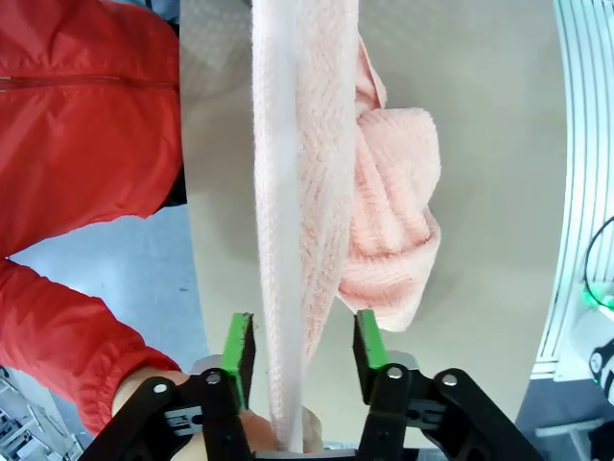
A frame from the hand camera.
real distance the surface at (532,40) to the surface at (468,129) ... 17.7 centimetres.
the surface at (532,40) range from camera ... 36.6 centimetres.
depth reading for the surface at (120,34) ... 38.0 centimetres.
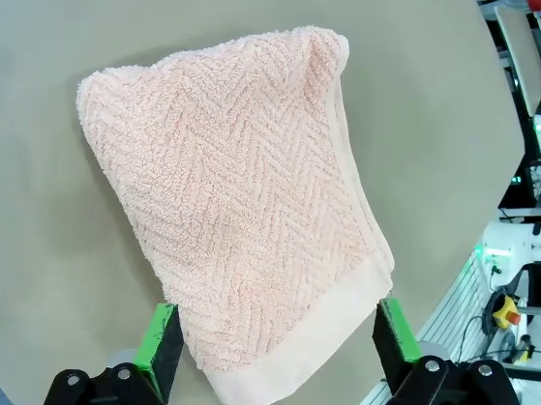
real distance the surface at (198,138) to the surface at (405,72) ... 37.3 centimetres.
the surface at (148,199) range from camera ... 20.7 centimetres.
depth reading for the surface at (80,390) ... 8.5 centimetres.
